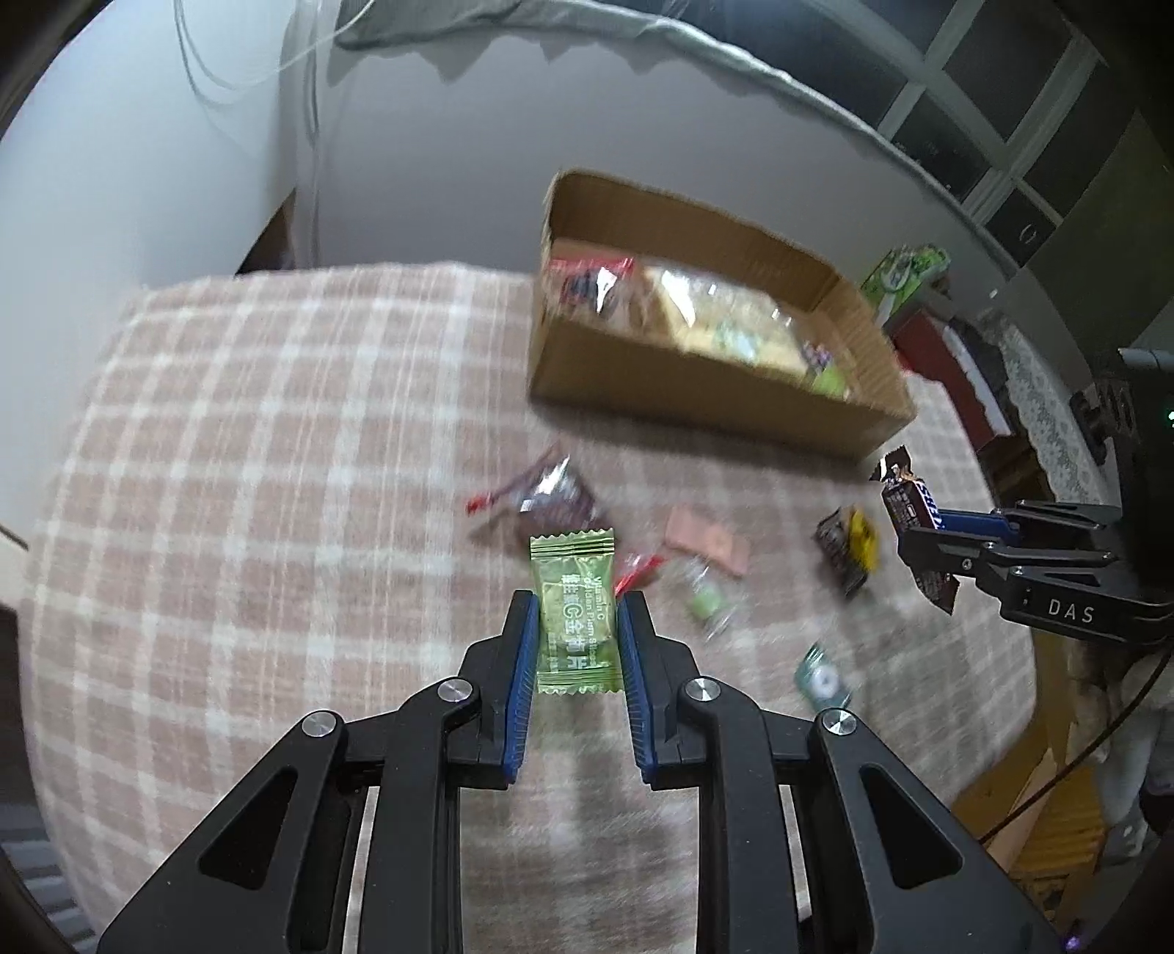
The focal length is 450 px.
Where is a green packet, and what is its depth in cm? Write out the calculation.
Location: (572, 564)
Opposite edges: (571, 533), (580, 692)
Size in the image = sqrt((580 - 571)^2 + (692 - 533)^2) = 159 px
True size: about 4.6 cm
Depth = focal length * true size / size in the image = 450 * 4.6 / 159 = 13.0 cm
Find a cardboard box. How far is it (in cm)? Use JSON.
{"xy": [588, 365], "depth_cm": 21.0}
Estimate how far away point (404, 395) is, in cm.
21.8
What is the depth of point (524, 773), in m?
0.153
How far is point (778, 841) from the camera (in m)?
0.040
